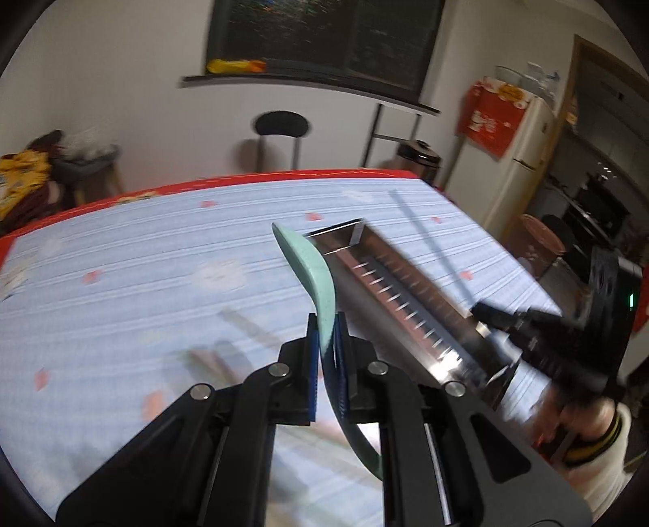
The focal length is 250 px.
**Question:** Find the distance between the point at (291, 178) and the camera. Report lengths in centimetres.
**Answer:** 49.8 cm

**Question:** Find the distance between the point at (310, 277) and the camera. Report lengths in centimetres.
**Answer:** 11.4 cm

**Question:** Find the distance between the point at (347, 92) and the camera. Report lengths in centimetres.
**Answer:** 110.7 cm

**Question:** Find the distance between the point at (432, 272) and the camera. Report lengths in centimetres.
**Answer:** 35.6 cm

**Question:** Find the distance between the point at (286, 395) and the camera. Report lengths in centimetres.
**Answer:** 7.2 cm

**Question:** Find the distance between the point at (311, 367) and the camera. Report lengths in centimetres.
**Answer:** 8.1 cm

